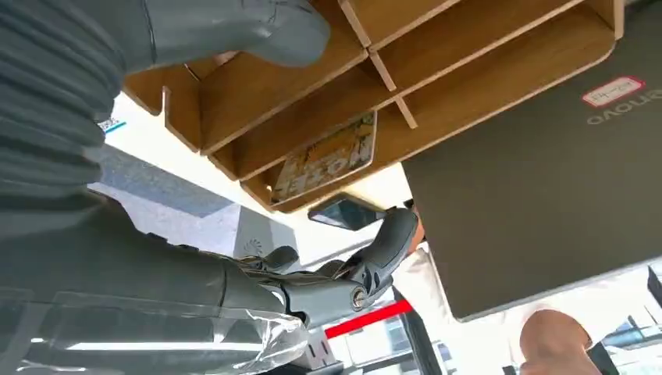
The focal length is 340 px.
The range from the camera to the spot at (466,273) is 22.7 centimetres.
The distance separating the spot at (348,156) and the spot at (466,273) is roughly 13.5 centimetres.
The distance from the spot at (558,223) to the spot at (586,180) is 4.0 centimetres.
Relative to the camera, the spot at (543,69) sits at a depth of 16.0 centimetres.
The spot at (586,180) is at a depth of 22.8 centimetres.
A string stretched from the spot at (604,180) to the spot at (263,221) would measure 119.3 centimetres.
